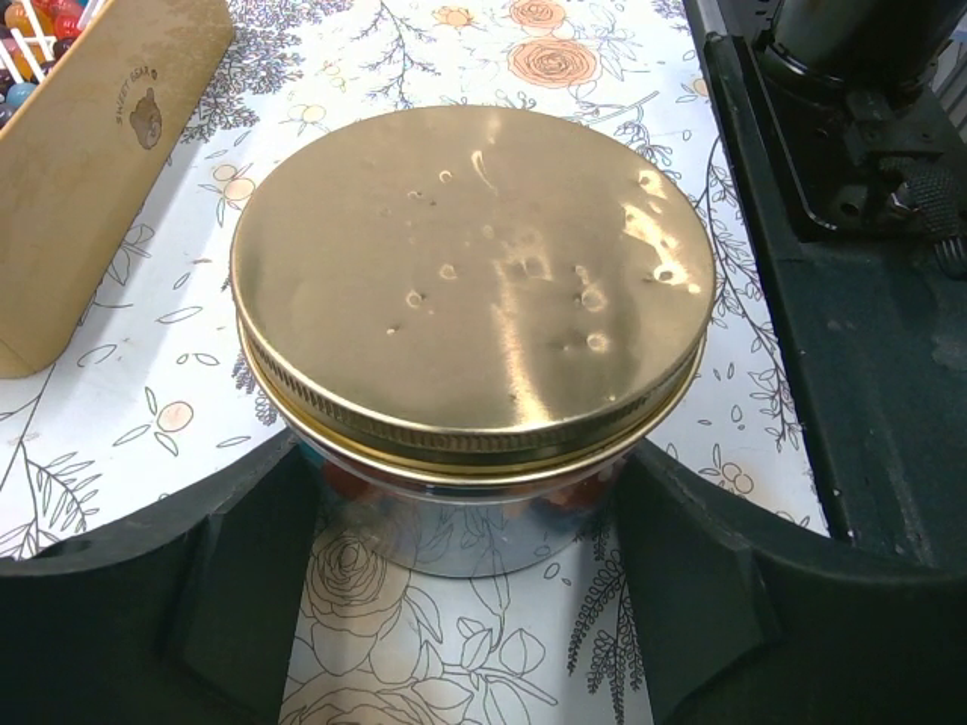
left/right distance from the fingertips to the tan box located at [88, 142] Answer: 111 millimeters left.
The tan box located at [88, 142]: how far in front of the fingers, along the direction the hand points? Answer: 77 millimeters.
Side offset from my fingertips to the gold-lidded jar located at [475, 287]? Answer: 2 millimeters right.
